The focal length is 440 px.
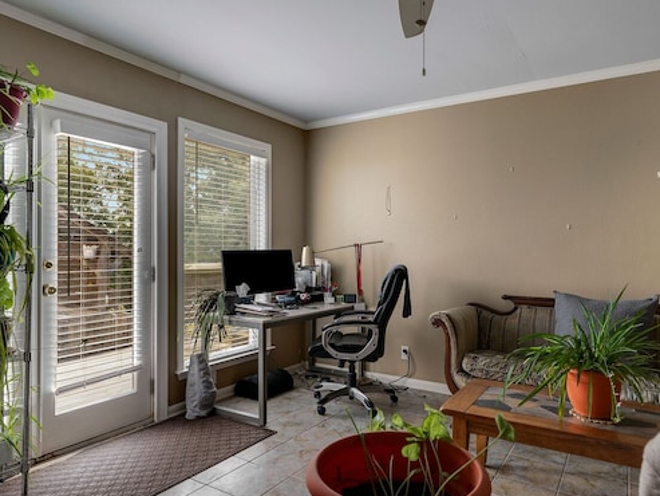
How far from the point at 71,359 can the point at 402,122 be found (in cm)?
316

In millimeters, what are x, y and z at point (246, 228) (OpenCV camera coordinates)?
(-741, -175, 4016)

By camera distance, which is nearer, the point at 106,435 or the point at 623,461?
the point at 623,461

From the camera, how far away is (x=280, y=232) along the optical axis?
434 cm

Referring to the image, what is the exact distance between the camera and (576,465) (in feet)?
8.01

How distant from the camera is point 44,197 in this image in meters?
2.61

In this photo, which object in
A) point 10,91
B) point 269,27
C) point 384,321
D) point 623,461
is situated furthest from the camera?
point 384,321

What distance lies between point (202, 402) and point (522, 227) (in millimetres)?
2767

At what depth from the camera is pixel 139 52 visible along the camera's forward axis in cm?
302

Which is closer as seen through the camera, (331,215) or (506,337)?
(506,337)

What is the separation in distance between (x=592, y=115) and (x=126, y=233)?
344cm

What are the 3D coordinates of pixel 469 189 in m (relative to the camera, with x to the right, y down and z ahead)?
(1.19, -0.50, 3.68)

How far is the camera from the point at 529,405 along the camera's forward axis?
2.00 m

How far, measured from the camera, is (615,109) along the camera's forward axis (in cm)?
310

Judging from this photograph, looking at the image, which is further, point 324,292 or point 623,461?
point 324,292

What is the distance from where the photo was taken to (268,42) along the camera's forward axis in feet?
9.30

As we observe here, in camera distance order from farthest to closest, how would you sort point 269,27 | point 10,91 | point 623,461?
point 269,27 → point 10,91 → point 623,461

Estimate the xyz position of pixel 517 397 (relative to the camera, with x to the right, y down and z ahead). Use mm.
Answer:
(928, 737, 2133)

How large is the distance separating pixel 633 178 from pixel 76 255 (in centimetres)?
376

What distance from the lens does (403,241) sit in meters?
4.01

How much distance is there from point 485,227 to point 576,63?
1354 mm

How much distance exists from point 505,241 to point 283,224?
2.08 meters

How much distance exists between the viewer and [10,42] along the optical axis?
8.14 feet
